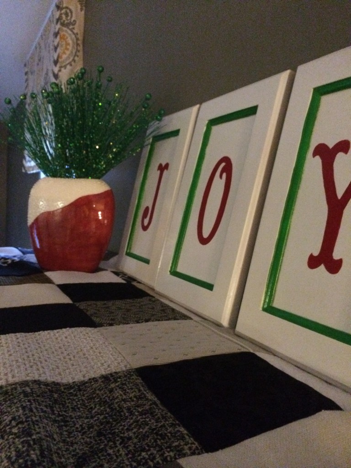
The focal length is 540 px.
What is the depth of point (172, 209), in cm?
99.2
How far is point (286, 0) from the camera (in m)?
0.87
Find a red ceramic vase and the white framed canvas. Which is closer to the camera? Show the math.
Red ceramic vase: pixel (70, 222), depth ≈ 103.4 cm
White framed canvas: pixel (223, 198), depth ≈ 87.2 cm
Depths: 87.2 < 103.4
Closer to the camera: white framed canvas
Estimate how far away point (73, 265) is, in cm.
105.8
